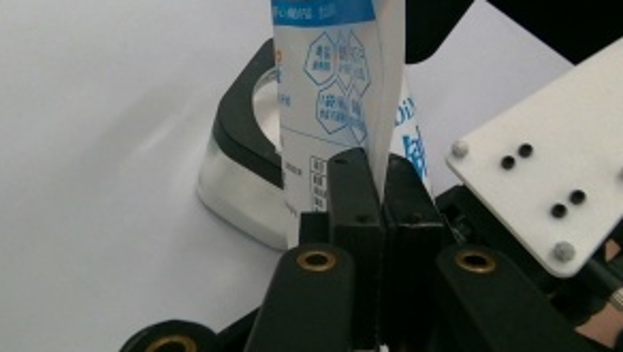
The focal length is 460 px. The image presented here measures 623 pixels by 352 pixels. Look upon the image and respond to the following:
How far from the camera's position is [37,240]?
8.85 inches

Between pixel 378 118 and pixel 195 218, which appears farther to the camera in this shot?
pixel 195 218

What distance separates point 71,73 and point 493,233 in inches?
9.74

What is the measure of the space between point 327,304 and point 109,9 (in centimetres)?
30.1

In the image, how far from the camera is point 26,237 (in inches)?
8.81

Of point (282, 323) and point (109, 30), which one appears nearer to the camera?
point (282, 323)

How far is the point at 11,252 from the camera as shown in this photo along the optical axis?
0.717 feet

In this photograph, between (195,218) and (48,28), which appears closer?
(195,218)

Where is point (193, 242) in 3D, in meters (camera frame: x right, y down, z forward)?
(-0.064, 0.036, 0.250)

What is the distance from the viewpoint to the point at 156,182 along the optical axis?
259mm

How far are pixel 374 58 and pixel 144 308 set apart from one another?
18.3cm

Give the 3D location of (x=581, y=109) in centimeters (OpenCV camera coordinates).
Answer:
(8.7, -2.1, 14.7)

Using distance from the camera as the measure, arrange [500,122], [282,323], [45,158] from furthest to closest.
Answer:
[45,158]
[500,122]
[282,323]

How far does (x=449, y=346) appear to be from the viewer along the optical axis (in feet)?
0.243

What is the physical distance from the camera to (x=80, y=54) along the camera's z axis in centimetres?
28.0

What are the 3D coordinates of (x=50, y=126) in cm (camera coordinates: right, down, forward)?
(-14.2, -2.7, 25.3)

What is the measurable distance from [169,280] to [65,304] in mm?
48

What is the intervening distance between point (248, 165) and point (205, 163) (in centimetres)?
4.6

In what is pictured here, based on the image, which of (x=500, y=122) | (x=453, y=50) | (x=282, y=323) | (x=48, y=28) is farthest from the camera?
(x=453, y=50)

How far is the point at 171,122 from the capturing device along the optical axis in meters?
0.279

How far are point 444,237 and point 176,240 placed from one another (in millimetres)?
193

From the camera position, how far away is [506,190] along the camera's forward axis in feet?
0.464

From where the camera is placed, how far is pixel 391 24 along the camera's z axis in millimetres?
91
